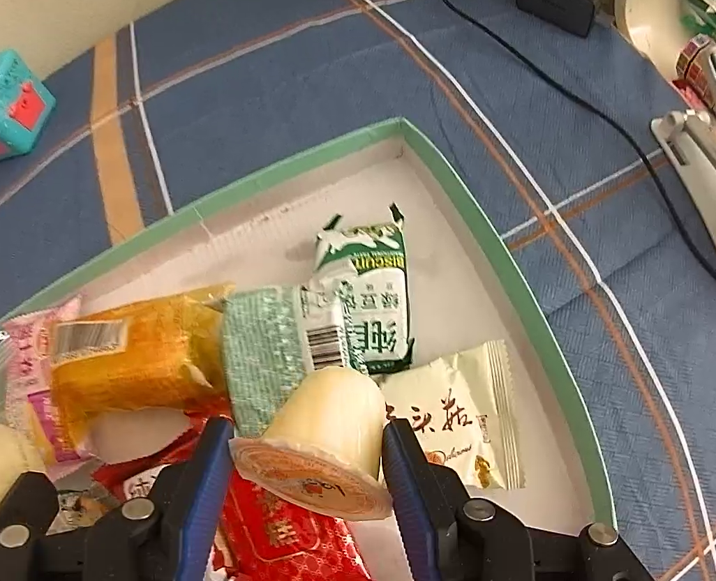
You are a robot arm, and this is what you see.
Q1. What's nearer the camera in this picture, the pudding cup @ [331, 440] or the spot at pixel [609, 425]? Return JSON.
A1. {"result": "pudding cup @ [331, 440]"}

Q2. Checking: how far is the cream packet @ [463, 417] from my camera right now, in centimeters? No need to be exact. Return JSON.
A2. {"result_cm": 17}

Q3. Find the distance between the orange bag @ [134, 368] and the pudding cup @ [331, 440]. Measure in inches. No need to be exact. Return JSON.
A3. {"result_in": 4}

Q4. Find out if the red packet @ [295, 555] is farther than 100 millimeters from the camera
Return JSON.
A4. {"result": true}

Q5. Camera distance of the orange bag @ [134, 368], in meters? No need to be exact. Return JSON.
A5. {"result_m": 0.16}

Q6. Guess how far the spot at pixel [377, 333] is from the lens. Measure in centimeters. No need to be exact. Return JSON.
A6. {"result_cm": 18}

